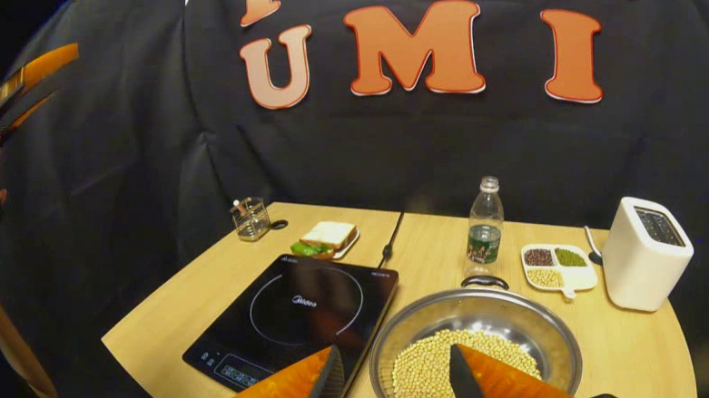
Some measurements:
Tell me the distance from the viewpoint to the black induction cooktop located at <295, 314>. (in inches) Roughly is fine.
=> 14 inches
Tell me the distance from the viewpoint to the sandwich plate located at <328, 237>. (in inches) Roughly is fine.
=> 22 inches
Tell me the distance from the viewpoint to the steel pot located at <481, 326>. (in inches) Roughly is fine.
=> 12 inches
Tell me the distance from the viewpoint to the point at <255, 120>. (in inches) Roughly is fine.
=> 33 inches
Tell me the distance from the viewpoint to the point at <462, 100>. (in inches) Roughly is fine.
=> 24 inches
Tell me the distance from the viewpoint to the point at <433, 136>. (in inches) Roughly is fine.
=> 26 inches
